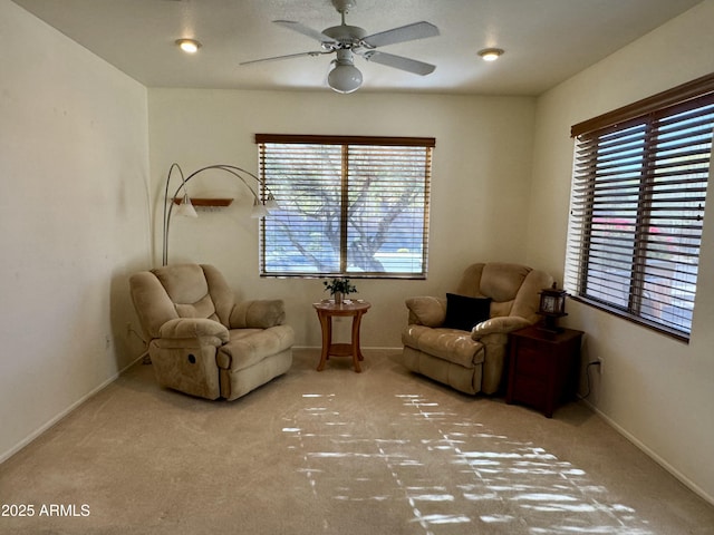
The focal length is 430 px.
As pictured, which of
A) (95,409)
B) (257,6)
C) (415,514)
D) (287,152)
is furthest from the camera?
(287,152)

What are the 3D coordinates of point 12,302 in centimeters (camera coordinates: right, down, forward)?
(-201, 20, 253)

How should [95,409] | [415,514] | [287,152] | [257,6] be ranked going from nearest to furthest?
1. [415,514]
2. [257,6]
3. [95,409]
4. [287,152]

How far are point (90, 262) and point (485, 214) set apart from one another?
361cm

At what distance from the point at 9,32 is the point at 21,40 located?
0.31 feet

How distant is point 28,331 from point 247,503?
1746mm

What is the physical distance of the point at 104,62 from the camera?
136 inches

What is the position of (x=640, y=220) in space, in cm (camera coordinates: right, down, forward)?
(186, -31, 285)

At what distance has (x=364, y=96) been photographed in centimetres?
434

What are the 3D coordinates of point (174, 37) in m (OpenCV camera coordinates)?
(-1.24, -1.56, 2.94)

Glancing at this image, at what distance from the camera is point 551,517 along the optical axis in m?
2.08

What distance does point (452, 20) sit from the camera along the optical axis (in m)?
2.63

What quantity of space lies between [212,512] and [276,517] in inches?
12.2

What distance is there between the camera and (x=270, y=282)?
4500mm

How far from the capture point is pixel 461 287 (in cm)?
425

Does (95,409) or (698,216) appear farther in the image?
(95,409)

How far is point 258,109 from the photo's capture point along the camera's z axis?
4316 millimetres

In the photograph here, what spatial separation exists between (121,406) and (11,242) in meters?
1.37

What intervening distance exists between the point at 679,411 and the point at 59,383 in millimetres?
3888

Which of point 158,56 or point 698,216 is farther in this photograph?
point 158,56

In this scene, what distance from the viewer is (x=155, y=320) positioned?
3.38 meters

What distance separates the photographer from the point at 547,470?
246cm

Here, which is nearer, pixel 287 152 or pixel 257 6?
pixel 257 6
